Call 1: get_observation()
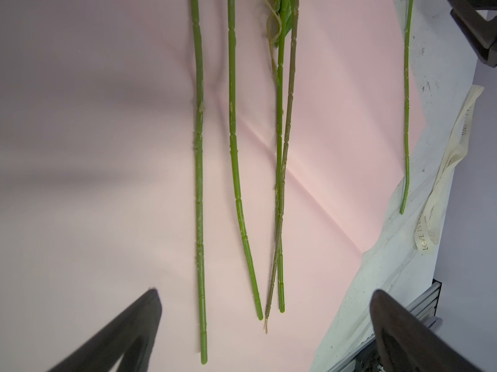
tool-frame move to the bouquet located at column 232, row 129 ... left by 2.7cm; up by 4.8cm; forward by 11.2cm
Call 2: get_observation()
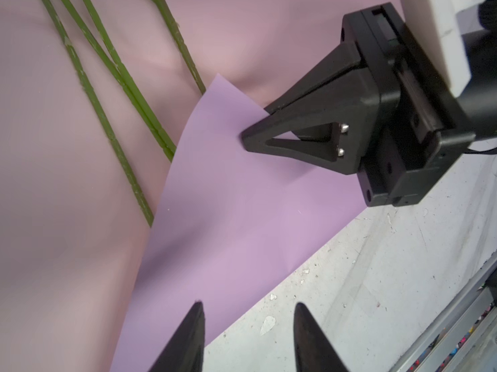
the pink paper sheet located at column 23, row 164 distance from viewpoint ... 15.6cm
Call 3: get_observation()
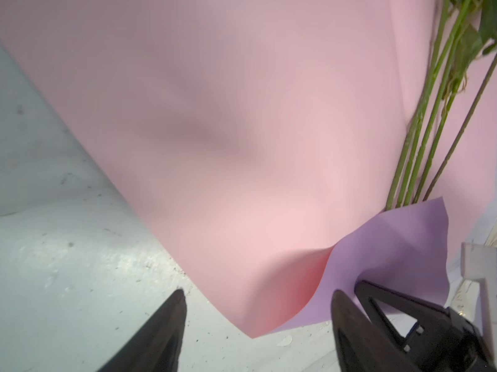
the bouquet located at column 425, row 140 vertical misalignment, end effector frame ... up by 1.6cm
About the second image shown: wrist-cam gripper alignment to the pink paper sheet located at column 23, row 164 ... left by 15.6cm; up by 3.1cm
